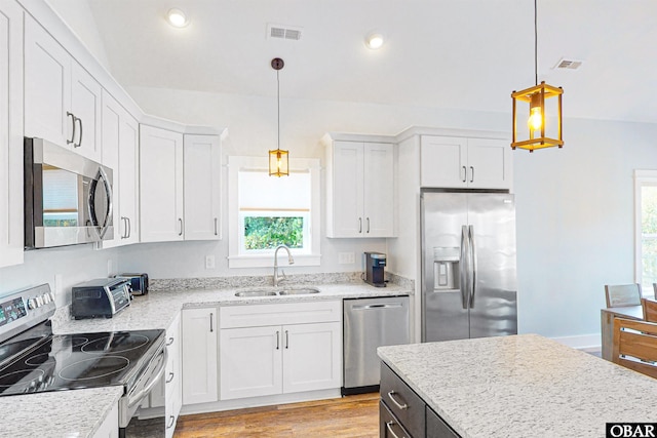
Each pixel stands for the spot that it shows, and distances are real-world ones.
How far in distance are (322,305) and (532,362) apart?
6.10 ft

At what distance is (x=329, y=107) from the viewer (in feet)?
12.8

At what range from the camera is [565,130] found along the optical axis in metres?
4.45

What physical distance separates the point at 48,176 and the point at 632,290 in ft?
13.8

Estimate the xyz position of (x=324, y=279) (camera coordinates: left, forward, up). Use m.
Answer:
(0.04, 3.85, -0.63)

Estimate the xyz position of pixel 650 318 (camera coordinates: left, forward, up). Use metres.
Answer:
(-2.22, 2.56, -0.69)

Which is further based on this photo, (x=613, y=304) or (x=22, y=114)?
(x=613, y=304)

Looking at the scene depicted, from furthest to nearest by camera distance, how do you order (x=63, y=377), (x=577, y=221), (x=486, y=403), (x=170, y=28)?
(x=577, y=221), (x=170, y=28), (x=63, y=377), (x=486, y=403)

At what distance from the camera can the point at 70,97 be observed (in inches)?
71.1

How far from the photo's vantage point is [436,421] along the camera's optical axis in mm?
1238

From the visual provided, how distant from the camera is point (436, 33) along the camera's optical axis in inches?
125

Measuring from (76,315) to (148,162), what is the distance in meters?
1.24

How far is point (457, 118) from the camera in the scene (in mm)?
4172

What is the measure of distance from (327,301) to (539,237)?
2.77 meters

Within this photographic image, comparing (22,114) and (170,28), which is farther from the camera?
(170,28)

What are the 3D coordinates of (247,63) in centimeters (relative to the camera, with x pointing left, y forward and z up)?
(72, 331, 139)

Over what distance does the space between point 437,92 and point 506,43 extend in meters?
0.77

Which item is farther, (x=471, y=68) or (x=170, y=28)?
(x=471, y=68)

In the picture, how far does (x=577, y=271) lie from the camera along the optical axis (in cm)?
446

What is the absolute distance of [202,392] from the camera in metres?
2.96

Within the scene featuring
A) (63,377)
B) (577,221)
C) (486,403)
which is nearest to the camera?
(486,403)

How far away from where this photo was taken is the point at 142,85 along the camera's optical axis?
3445 millimetres

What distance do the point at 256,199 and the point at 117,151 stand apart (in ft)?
4.85
